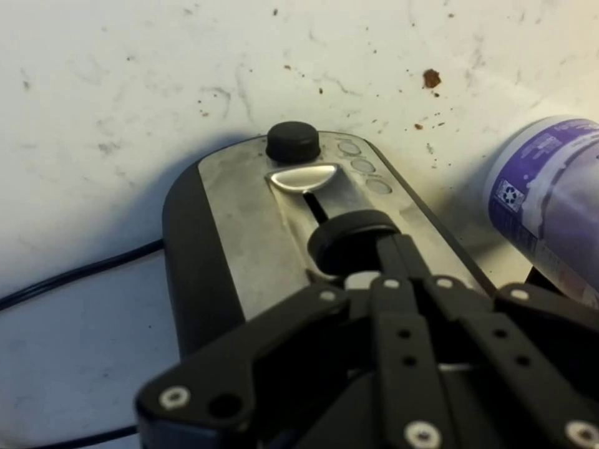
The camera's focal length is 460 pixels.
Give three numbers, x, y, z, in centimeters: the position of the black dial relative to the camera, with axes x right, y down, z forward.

(-1.0, -4.3, 23.2)

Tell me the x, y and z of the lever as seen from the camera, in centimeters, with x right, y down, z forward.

(1.5, 0.2, 17.4)

